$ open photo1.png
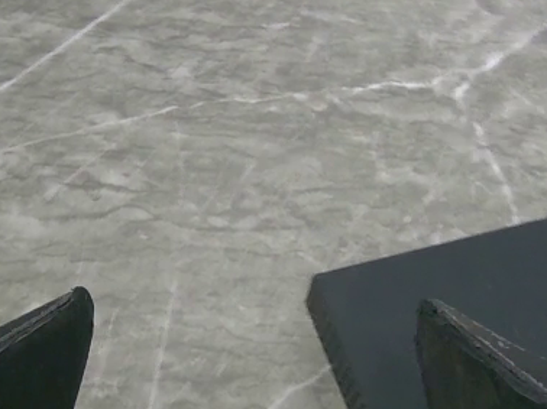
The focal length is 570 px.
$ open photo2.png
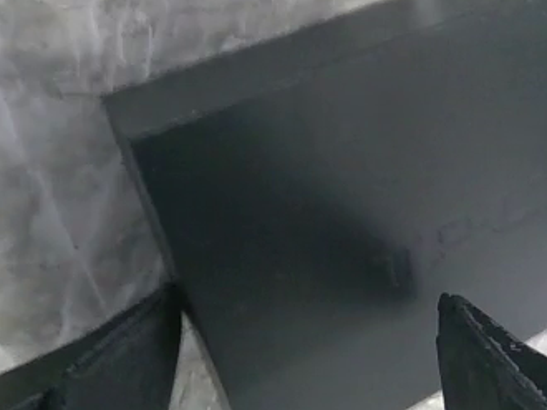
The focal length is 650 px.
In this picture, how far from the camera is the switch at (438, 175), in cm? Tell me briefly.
Depth: 14 centimeters.
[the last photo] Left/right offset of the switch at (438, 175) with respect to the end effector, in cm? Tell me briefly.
3 centimeters to the right, roughly.
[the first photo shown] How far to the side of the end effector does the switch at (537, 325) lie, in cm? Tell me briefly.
My estimate is 11 centimeters to the right.
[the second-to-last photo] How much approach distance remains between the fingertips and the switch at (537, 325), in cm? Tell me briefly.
4 centimeters.
